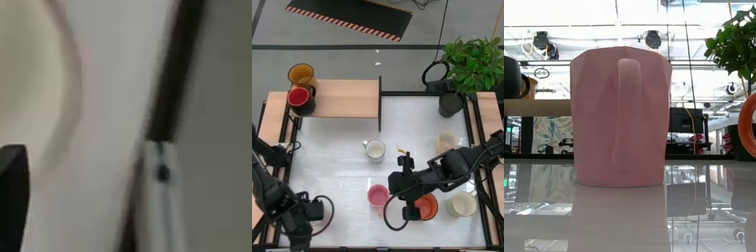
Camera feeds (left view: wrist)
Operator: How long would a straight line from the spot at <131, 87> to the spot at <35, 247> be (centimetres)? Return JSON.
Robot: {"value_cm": 10.3}
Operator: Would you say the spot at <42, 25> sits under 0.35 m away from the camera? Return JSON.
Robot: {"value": true}
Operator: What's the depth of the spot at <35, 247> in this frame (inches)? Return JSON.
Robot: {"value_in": 12.6}
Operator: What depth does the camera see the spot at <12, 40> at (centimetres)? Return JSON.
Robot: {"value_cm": 15.4}
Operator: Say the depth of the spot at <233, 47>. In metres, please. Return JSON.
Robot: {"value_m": 1.238}
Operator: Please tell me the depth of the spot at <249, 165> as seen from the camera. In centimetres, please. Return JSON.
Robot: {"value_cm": 137.1}
